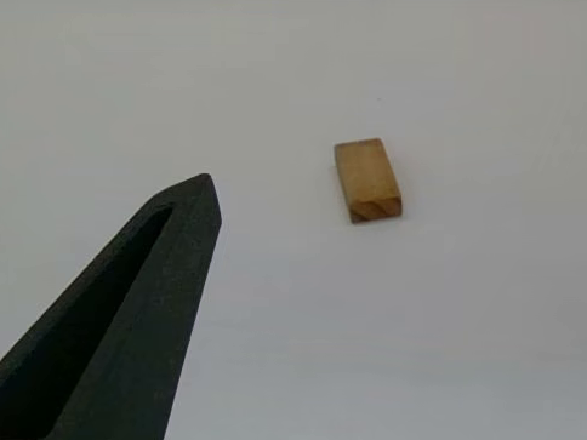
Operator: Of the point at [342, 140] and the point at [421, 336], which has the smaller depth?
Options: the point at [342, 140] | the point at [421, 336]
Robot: the point at [421, 336]
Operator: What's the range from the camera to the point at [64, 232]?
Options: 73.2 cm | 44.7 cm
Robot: 44.7 cm
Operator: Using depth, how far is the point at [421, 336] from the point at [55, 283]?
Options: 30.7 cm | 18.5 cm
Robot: 18.5 cm
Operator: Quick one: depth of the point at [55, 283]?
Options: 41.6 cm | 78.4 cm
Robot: 41.6 cm
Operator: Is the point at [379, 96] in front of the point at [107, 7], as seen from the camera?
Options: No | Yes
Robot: Yes
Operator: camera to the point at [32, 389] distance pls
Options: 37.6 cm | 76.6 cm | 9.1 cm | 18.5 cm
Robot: 9.1 cm
